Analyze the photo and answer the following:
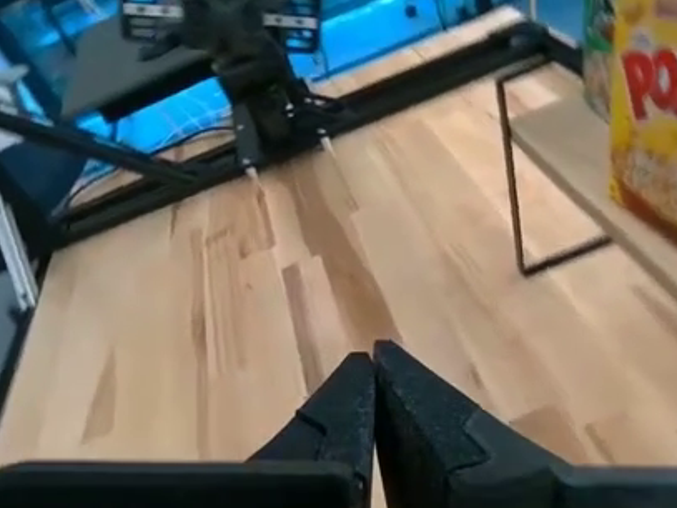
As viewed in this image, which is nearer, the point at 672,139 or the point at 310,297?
the point at 672,139

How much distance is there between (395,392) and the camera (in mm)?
81

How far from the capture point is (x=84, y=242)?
0.749 m

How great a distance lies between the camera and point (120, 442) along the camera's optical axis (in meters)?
0.460

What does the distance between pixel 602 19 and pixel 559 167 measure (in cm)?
8.4

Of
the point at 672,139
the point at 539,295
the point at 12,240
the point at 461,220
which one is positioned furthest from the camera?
the point at 12,240

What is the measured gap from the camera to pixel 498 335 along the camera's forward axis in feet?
1.403

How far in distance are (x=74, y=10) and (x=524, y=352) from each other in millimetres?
3603

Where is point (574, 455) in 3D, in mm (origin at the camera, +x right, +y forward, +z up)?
(150, 343, -129)

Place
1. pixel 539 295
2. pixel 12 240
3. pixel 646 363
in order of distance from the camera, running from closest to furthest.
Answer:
pixel 646 363 < pixel 539 295 < pixel 12 240

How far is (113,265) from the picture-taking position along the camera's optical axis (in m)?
0.679

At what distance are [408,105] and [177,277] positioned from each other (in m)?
0.384

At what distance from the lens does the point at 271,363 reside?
476 mm

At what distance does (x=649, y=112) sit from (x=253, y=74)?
1.669 ft

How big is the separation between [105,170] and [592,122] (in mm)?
767

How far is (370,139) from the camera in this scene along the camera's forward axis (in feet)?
2.329

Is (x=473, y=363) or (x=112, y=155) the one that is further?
(x=112, y=155)

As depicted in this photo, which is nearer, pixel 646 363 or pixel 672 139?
pixel 672 139

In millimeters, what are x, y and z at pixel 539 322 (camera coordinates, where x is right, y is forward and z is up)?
(158, 426, -54)

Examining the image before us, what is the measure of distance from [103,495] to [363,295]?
1.555ft

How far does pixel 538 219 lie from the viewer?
0.511 m

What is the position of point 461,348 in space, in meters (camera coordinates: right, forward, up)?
(0.097, 0.429, -0.076)

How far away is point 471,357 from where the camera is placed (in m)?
0.420
